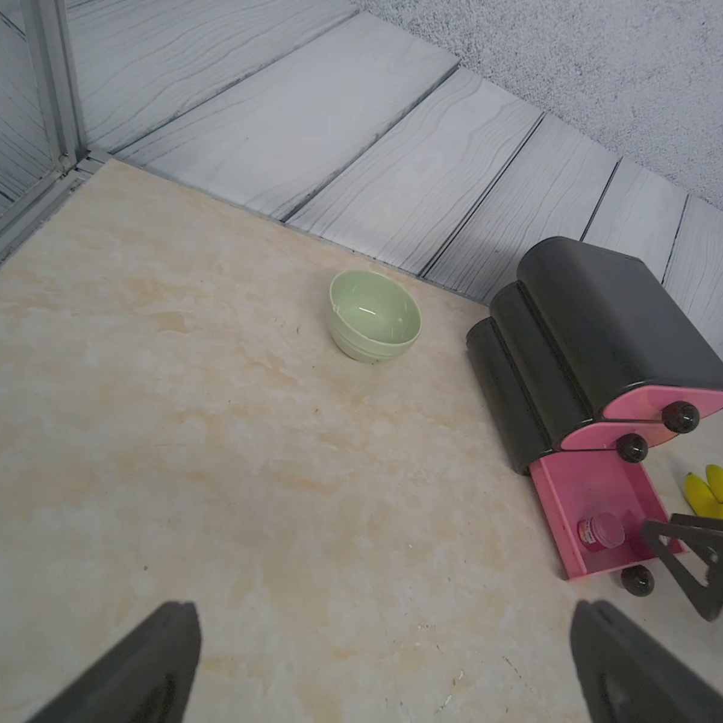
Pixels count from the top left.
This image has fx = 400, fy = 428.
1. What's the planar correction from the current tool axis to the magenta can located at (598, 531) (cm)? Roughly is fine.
Right 24 centimetres, then down 24 centimetres
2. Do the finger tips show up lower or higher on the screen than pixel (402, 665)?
Higher
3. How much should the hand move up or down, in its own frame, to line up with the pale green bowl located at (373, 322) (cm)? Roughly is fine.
Down 8 centimetres
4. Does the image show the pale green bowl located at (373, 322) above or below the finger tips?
Above
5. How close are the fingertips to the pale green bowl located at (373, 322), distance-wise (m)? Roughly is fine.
0.42 metres
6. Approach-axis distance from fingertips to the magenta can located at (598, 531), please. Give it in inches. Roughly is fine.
10 inches
